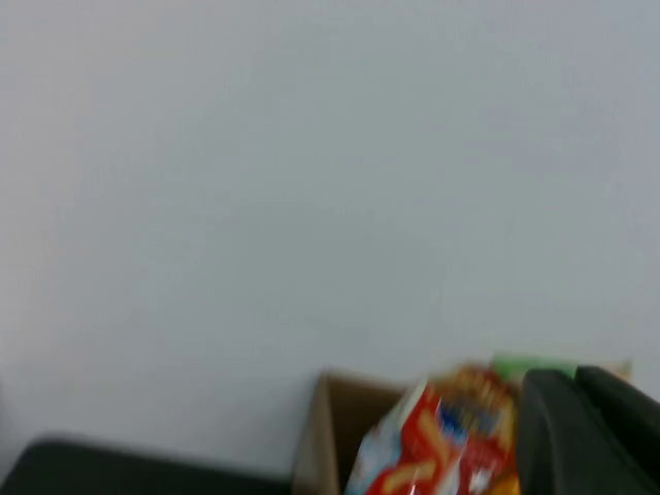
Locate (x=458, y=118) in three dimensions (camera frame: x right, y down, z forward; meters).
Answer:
(0.104, -0.109, 0.491)

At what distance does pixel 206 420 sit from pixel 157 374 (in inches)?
2.80

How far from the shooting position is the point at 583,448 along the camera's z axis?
0.270 ft

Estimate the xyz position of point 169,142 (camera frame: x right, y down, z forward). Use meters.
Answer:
(-0.123, -0.089, 0.491)

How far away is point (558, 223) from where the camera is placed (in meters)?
0.534

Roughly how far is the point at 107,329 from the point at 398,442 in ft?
0.910

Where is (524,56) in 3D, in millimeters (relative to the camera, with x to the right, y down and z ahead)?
(149, -151, 473)

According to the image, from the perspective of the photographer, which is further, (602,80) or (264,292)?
(264,292)

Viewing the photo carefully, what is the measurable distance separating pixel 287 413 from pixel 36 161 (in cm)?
32.3

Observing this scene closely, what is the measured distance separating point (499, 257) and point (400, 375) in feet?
0.491

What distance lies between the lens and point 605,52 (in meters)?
0.474

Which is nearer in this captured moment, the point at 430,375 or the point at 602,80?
the point at 602,80

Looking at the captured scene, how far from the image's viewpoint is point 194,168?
1.644 feet

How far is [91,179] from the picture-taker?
503mm

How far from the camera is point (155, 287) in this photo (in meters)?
0.548

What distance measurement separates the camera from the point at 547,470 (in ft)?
0.321

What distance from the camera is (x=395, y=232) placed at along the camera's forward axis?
1.746 ft

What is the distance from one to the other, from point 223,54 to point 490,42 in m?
0.199

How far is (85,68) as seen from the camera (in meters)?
0.465

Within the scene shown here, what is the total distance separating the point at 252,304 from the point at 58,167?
0.195 meters

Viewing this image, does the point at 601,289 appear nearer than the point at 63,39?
No
